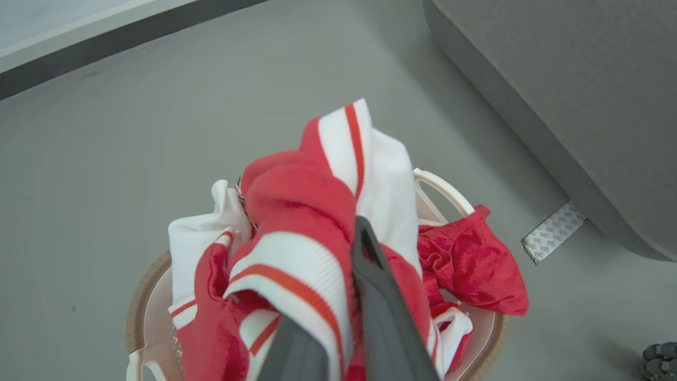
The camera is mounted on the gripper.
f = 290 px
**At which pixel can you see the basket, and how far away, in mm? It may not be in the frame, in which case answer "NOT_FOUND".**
(135, 309), 226 mm

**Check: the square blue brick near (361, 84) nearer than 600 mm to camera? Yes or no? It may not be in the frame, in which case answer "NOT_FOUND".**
NOT_FOUND

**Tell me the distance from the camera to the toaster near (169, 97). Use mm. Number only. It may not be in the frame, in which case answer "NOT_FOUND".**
NOT_FOUND

